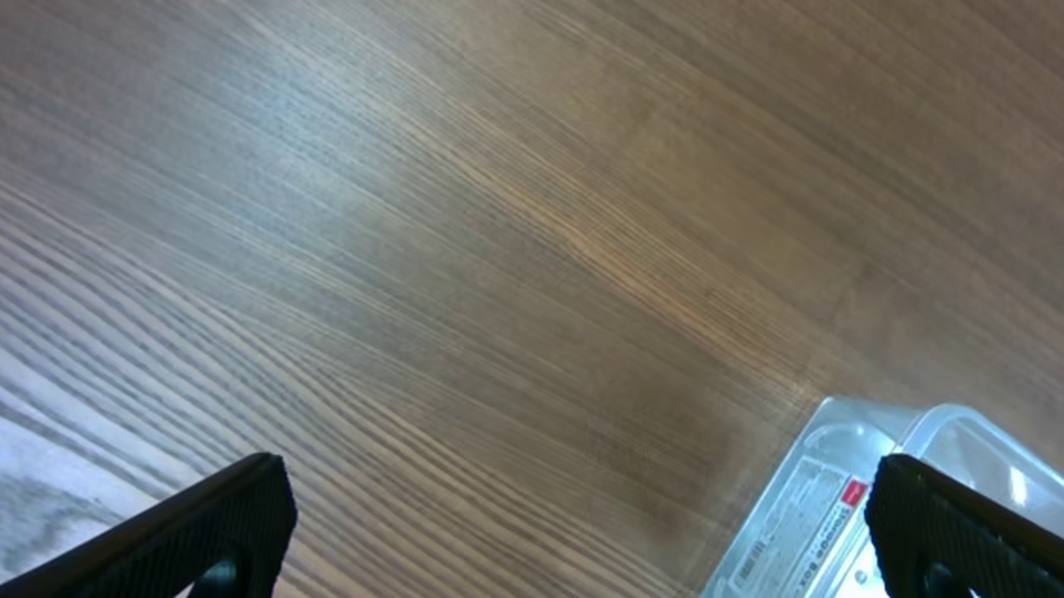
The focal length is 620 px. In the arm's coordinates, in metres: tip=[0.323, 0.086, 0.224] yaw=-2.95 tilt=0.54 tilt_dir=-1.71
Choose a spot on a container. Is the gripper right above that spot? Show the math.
Container: at (800, 559)
Going straight down, the gripper lands at: (499, 352)
Error right in the picture ≈ 0.129 m
Error up in the picture ≈ -0.085 m
Picture right, in the arm's axes = (cos(yaw), sin(yaw)) = (cos(-2.95), sin(-2.95)) = (-0.982, -0.190)
Picture up, in the arm's axes = (-sin(yaw), cos(yaw)) = (0.190, -0.982)
Move = error right * picture right + error up * picture up = 0.129 * (-0.982, -0.190) + (-0.085) * (0.190, -0.982) = (-0.143, 0.059) m
Target = tip + move = (0.323, 0.086) + (-0.143, 0.059) = (0.180, 0.145) m
Length of the move = sqrt((-0.143)^2 + 0.059^2) = 0.155 m
Lined up (within 0.02 m)? 0.155 >= 0.02, so no
